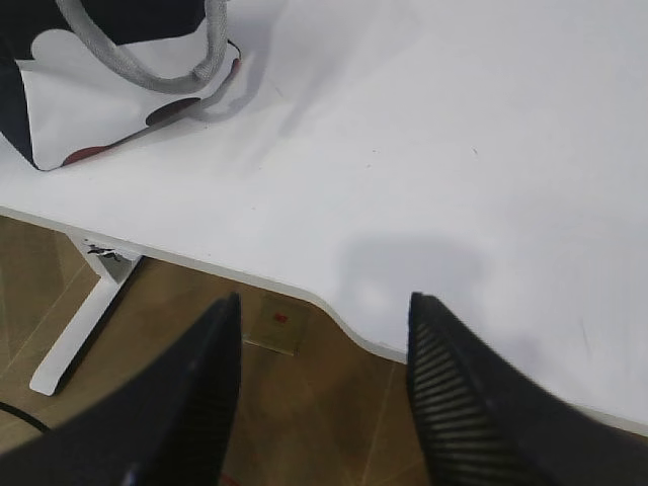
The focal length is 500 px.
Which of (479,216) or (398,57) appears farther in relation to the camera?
(398,57)

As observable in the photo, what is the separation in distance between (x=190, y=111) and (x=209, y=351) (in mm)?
424

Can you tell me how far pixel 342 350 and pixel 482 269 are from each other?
0.853m

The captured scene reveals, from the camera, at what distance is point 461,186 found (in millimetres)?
406

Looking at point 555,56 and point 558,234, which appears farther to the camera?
point 555,56

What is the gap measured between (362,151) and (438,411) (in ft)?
1.166

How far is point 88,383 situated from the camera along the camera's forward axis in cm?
115.5

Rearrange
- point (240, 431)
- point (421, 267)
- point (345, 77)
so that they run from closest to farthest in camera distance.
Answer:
point (421, 267) < point (345, 77) < point (240, 431)

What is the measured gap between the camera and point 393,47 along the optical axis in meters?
0.527

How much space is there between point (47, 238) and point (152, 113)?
116.4 centimetres

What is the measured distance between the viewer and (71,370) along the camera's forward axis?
116.9 centimetres

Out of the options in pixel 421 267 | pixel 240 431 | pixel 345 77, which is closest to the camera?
pixel 421 267

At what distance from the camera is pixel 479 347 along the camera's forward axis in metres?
0.093

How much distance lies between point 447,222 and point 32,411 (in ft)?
3.723

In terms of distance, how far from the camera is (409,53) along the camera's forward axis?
51.9 centimetres

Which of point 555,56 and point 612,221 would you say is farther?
point 555,56

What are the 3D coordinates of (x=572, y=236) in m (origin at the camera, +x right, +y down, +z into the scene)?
(0.183, 0.009, 0.371)

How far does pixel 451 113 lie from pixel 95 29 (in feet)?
0.979

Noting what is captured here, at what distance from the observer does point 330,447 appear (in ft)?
3.434

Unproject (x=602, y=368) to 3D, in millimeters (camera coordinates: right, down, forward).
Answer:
(172, 89, 311)

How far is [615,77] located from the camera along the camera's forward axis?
48.2cm

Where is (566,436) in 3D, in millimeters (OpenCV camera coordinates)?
(32, 28, 66)

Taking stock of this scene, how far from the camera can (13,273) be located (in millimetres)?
1339
